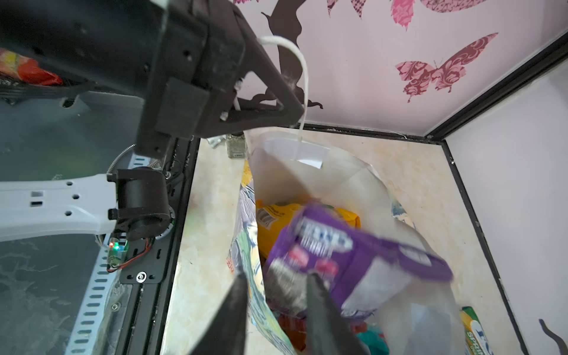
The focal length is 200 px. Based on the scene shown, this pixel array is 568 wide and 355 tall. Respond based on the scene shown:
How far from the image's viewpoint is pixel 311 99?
21.68 inches

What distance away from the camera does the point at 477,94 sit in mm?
523

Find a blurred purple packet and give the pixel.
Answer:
(338,245)

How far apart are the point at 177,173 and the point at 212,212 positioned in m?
0.111

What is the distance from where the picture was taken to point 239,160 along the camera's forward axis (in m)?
0.479

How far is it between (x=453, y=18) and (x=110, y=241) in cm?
74.0

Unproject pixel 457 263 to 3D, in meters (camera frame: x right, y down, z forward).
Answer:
(0.421, 0.207, 0.460)

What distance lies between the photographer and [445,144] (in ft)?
2.057

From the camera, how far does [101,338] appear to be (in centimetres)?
30.6

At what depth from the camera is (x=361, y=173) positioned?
8.82 inches

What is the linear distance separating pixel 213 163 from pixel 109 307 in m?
0.291

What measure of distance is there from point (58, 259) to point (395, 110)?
817 millimetres

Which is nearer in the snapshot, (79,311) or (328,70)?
(79,311)

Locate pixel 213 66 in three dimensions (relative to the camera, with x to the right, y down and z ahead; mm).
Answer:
(-26, -40, 82)

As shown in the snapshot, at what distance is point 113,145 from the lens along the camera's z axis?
0.441 m

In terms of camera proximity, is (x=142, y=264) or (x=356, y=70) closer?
(x=142, y=264)

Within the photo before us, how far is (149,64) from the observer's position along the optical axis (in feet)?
0.303

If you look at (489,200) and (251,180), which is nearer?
(251,180)
